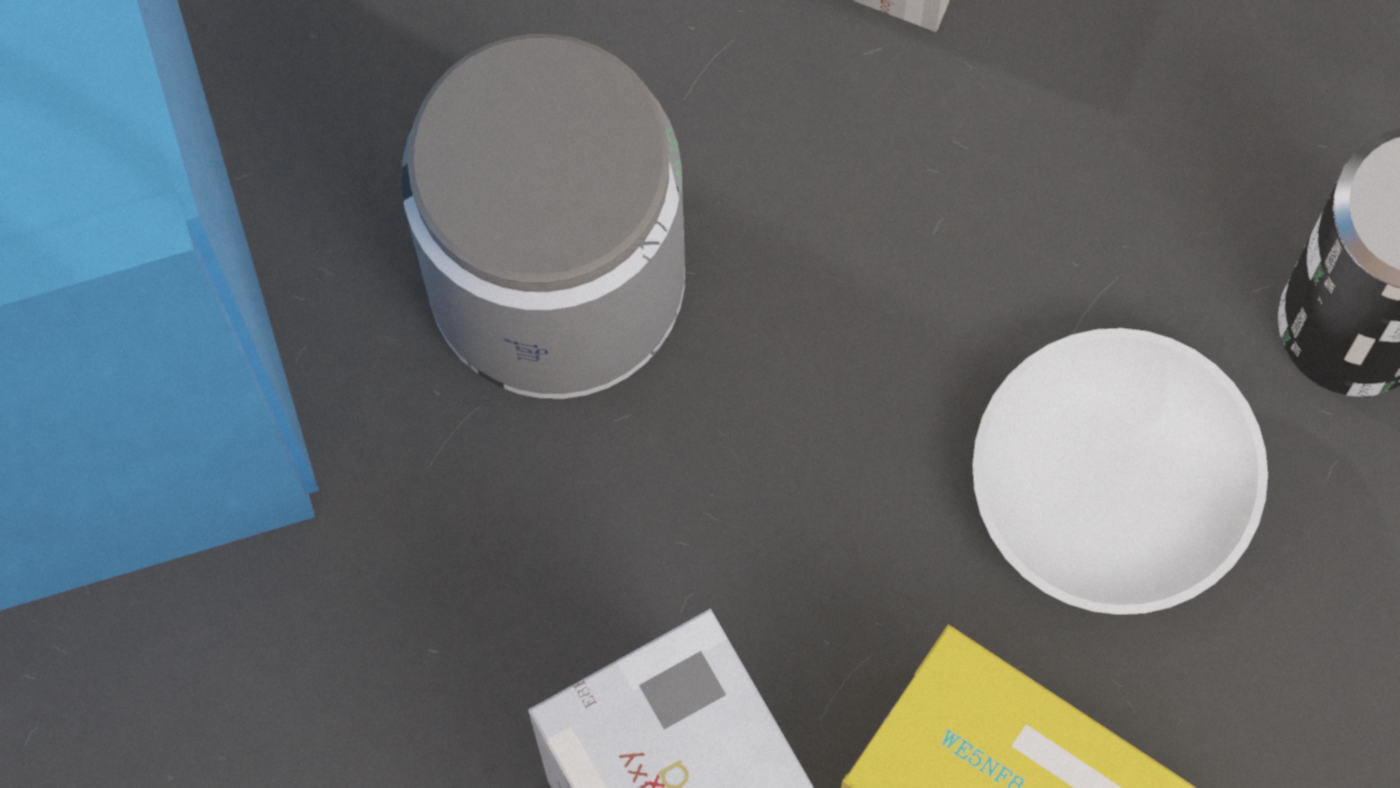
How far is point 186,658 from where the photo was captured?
4.228 ft

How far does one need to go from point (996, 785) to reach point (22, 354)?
340 millimetres

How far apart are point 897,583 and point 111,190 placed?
0.377 meters

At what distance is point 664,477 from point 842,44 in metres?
0.166

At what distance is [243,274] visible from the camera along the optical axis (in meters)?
1.205

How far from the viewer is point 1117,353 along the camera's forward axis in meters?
1.297

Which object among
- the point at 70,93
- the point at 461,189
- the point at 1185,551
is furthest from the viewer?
the point at 1185,551

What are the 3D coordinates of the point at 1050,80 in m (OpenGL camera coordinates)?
(0.121, 0.108, -1.339)

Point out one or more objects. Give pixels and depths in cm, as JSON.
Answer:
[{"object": "bowl", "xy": [1120, 471], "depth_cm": 129.9}]

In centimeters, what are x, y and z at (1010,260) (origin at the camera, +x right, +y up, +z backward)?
(10.6, 4.6, -132.2)

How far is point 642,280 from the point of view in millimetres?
1217

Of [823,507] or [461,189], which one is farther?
[823,507]

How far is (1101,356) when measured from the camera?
1298 mm

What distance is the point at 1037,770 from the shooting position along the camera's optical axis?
119.6cm

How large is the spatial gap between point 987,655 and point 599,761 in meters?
0.137

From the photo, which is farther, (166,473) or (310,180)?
(310,180)

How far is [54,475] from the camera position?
1163 millimetres

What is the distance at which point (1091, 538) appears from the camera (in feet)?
4.242
